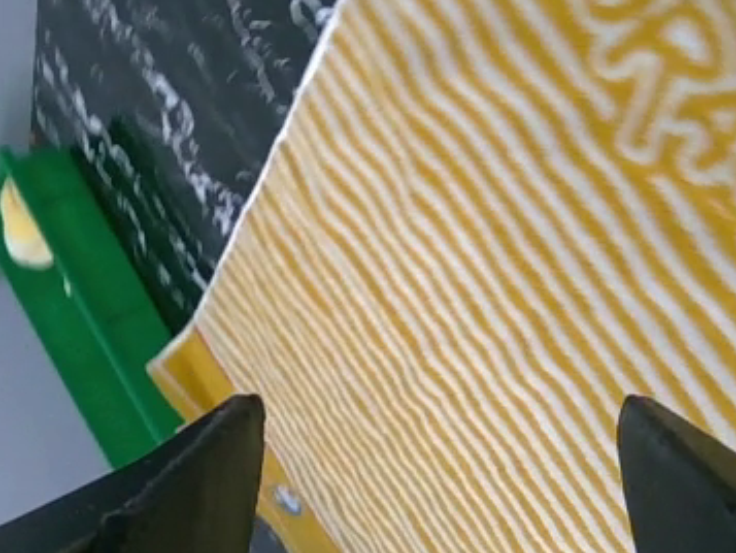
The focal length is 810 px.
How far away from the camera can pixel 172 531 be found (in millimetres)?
97

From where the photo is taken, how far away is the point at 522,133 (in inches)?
12.97

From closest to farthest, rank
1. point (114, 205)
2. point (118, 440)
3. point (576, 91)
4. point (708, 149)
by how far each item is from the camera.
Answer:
point (708, 149), point (576, 91), point (114, 205), point (118, 440)

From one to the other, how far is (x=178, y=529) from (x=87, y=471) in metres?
0.977

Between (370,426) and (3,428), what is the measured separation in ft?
2.054

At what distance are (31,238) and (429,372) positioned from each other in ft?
1.762

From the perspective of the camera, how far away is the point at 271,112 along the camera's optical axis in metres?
0.488

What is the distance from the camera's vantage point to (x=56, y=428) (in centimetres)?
101.0

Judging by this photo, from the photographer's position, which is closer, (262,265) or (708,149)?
(708,149)

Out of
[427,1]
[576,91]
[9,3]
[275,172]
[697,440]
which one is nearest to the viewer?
[697,440]

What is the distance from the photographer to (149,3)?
55.5cm

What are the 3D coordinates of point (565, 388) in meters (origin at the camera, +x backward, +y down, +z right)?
(-0.370, 0.053, 0.093)

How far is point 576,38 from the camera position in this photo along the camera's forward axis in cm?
29.1

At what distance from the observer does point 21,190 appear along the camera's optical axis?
76.2 centimetres

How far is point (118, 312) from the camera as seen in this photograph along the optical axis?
2.492ft

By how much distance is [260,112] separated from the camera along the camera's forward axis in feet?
1.631

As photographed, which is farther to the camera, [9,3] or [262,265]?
[9,3]

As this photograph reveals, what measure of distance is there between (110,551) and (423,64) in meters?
0.306

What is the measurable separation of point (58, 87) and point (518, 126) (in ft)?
1.827

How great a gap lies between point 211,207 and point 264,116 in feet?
0.420

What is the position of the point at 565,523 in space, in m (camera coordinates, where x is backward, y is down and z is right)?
(-0.414, 0.130, 0.104)

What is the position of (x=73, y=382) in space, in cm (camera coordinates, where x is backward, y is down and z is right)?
(-94.5, 12.1, -33.1)

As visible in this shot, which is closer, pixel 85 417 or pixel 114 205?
pixel 114 205
